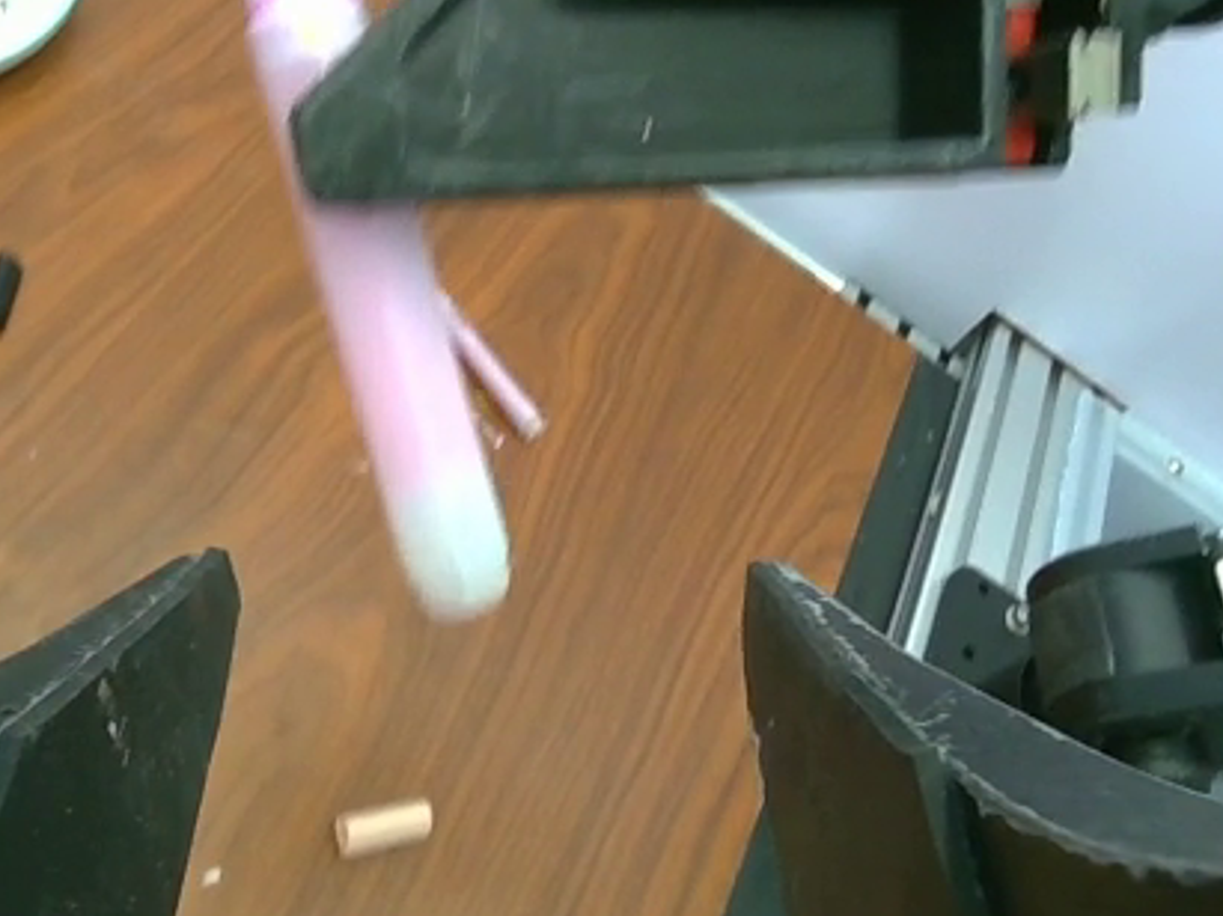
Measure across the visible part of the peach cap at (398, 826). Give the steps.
Physical span ≈ 3.3 cm
Edge pixels: (334, 839), (433, 819)
Span in the image = √((433 - 334)² + (839 - 819)²) = 101 px
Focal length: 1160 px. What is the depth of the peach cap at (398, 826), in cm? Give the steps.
Distance = focal length × physical span / span in the image = 1160 × 3.3 / 101 = 37.9 cm
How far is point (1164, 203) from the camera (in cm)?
60.8
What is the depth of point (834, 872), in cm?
10.4
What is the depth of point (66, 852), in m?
0.10
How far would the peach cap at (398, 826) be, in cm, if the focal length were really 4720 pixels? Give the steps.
Distance = focal length × physical span / span in the image = 4720 × 3.3 / 101 = 154.2 cm
